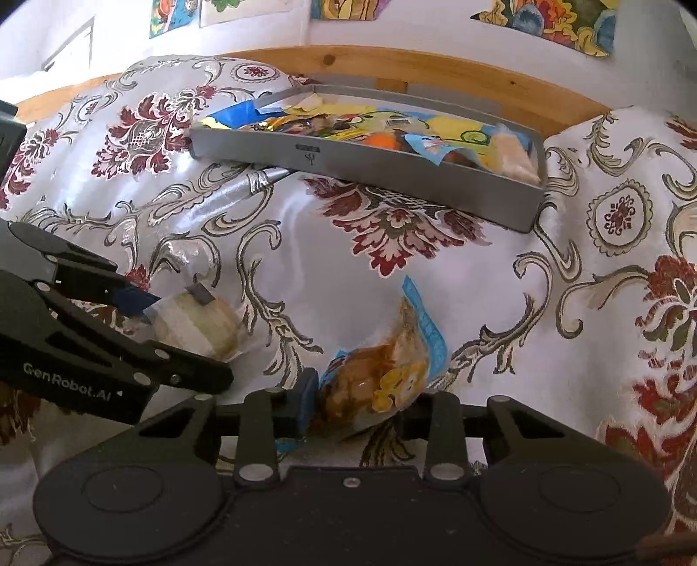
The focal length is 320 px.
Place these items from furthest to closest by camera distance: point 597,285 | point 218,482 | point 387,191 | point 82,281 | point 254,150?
point 254,150 > point 387,191 > point 597,285 > point 82,281 > point 218,482

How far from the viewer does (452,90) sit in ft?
1.260

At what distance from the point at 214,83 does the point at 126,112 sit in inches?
5.26

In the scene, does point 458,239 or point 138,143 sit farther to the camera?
point 138,143

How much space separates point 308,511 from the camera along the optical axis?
46 millimetres

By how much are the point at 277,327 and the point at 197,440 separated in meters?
0.127

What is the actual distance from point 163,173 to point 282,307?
25.3 cm

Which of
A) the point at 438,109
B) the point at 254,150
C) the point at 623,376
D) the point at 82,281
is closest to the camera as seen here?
the point at 623,376

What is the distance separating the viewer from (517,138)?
10.41 inches

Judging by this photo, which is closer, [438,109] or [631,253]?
[631,253]

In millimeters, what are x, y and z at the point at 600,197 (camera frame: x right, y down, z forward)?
(210, -87, 207)

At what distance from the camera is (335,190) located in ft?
0.797

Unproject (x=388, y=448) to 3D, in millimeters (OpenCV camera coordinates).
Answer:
(16, 65, 131)

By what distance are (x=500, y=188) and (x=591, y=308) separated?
10.0 centimetres

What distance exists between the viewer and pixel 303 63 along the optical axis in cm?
43.9

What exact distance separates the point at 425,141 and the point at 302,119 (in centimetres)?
15.7

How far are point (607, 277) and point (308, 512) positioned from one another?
0.216m

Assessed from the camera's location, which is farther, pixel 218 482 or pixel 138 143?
pixel 138 143

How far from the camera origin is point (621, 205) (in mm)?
178

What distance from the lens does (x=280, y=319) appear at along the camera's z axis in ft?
0.633

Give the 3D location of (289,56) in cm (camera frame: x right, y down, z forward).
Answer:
(-10.9, -41.9, 43.9)

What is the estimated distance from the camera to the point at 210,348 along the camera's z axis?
15.7 cm

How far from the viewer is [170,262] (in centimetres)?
21.1
